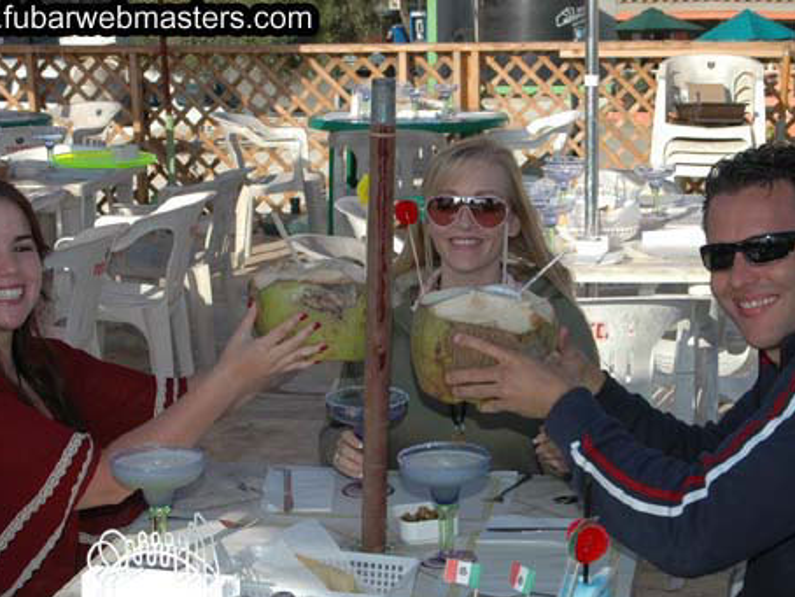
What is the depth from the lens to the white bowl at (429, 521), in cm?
245.1
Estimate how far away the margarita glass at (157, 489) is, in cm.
238.7
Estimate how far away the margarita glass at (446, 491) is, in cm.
241.4
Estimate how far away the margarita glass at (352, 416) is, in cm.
260.2
